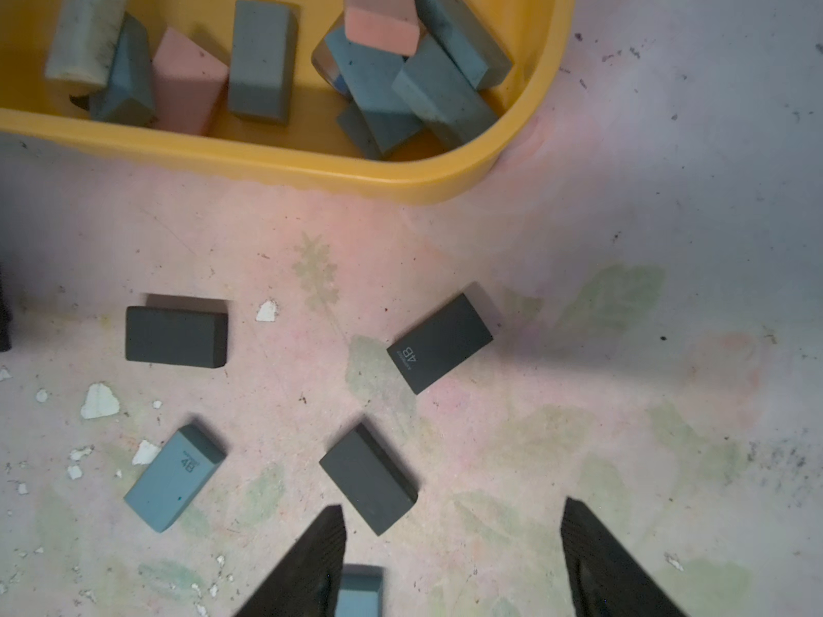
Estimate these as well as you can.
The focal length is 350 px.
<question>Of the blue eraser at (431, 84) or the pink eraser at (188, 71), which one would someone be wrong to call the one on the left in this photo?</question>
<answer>the blue eraser</answer>
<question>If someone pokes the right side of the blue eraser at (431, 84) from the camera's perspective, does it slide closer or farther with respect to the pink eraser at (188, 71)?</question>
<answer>closer</answer>
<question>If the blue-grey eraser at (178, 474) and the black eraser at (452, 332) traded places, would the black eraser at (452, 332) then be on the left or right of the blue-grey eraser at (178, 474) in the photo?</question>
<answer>left</answer>
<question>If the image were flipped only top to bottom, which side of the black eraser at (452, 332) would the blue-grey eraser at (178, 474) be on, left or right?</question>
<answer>left</answer>
